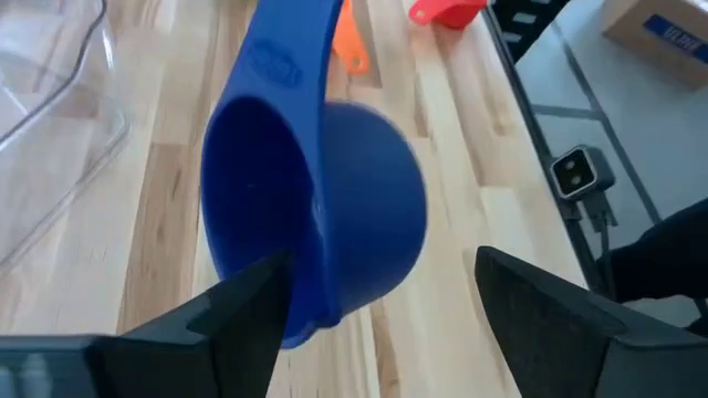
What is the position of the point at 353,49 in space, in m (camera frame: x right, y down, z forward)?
(-0.003, -0.164, 0.383)

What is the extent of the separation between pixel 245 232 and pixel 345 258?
6.6 centimetres

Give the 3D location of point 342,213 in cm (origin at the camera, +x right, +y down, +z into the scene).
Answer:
(-0.4, 0.3, 10.1)

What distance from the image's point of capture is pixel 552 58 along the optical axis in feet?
7.021

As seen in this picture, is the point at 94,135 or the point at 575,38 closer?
the point at 94,135

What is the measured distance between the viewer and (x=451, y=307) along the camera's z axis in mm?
311

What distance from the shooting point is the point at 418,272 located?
12.51 inches

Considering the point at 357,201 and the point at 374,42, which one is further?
the point at 374,42

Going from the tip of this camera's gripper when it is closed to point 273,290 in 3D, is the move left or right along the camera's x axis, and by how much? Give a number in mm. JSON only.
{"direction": "left", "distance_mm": 30}

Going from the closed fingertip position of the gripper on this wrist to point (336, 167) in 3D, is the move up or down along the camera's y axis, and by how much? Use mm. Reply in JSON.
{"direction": "up", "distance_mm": 29}

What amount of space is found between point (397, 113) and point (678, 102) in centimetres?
282.2

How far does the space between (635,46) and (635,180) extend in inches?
49.86

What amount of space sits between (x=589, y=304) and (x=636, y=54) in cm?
321.0

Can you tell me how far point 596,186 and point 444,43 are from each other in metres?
0.264

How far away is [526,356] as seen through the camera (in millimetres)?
82

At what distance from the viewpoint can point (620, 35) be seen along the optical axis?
245.2 cm

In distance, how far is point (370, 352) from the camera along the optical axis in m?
0.276

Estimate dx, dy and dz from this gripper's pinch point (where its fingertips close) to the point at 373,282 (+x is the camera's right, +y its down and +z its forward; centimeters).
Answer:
(-0.5, 0.7, 0.5)

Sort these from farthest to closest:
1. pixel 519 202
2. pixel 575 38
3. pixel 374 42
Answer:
pixel 575 38 → pixel 374 42 → pixel 519 202

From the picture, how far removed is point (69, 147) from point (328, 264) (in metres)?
0.297

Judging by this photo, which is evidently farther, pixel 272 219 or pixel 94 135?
pixel 94 135

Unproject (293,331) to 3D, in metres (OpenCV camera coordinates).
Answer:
(-0.019, 0.039, 0.109)

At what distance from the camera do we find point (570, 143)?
1.805 meters

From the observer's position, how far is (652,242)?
2.291 ft

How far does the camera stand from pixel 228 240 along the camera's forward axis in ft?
0.486

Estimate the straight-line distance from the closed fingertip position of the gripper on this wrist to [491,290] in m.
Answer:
0.030

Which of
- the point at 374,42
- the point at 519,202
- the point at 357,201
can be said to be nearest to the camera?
the point at 357,201
